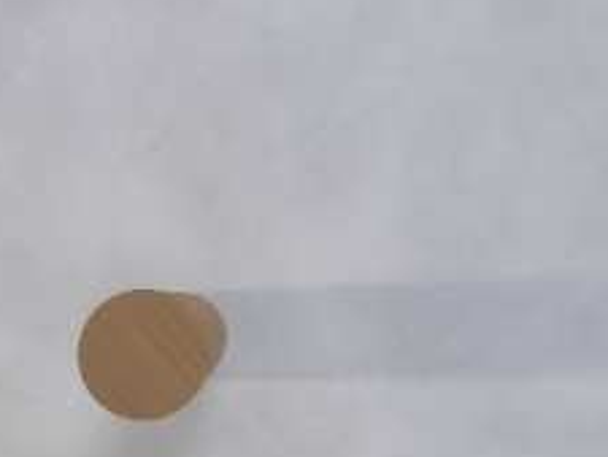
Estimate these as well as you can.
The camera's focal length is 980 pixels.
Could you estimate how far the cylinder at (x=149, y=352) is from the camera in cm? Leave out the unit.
17.9
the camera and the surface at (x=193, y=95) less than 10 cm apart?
No
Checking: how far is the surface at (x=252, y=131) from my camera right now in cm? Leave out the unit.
27.2
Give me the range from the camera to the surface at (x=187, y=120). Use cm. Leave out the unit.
27.1
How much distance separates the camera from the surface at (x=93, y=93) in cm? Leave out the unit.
27.1
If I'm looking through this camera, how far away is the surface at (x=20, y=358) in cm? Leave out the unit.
26.5
